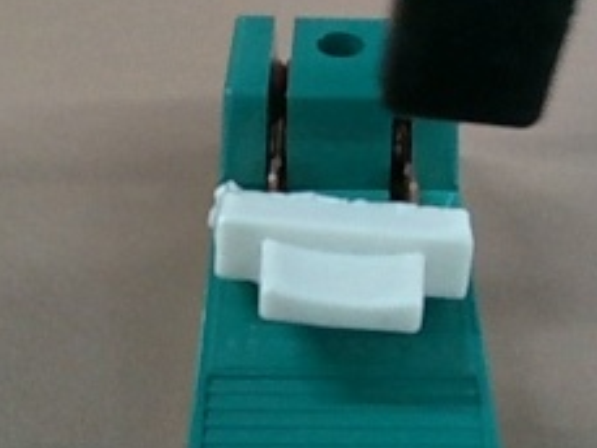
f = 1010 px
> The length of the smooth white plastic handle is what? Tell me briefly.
Looks like 1.4 inches.
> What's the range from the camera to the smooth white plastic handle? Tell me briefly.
I'd say 5.6 inches.
